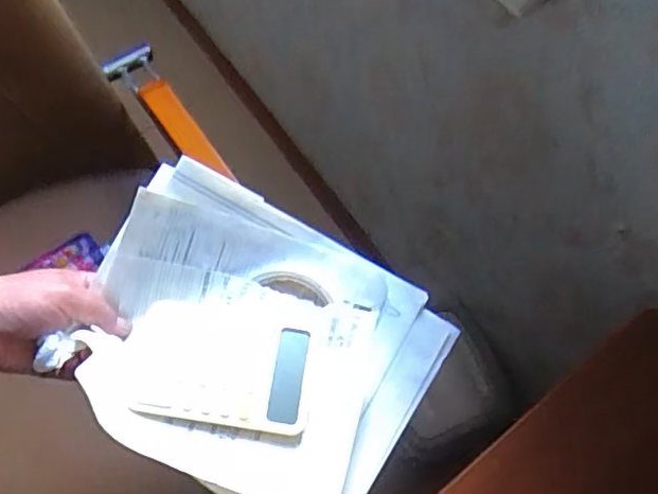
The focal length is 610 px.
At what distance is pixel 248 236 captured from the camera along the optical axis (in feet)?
1.576

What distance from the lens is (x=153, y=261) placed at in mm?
470

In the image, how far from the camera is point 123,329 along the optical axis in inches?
18.52

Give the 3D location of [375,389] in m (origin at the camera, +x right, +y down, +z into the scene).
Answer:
(0.036, 0.109, 0.463)

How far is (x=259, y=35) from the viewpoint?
1206 millimetres

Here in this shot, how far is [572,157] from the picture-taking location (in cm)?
57.6

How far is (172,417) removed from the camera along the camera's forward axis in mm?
428

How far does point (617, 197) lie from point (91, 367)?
461 mm

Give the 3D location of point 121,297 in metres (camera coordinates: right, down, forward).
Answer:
(-0.163, 0.039, 0.473)

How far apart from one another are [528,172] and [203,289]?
0.374 m

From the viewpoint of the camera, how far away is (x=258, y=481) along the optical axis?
1.342 ft

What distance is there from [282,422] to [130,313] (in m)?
0.151

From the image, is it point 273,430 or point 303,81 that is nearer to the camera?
point 273,430

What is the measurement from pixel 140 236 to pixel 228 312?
0.089m

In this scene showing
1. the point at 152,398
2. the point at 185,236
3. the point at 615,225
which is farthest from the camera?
the point at 615,225

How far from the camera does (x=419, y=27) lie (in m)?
0.717

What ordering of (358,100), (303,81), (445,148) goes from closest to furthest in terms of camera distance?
(445,148), (358,100), (303,81)

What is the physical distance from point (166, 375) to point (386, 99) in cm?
63.5

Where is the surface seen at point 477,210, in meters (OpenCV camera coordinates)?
(0.199, -0.049, 0.815)

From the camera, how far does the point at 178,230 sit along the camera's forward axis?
18.45 inches

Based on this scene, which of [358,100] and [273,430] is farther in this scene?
[358,100]

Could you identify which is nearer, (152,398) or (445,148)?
(152,398)

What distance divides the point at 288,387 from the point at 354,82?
70.0 centimetres
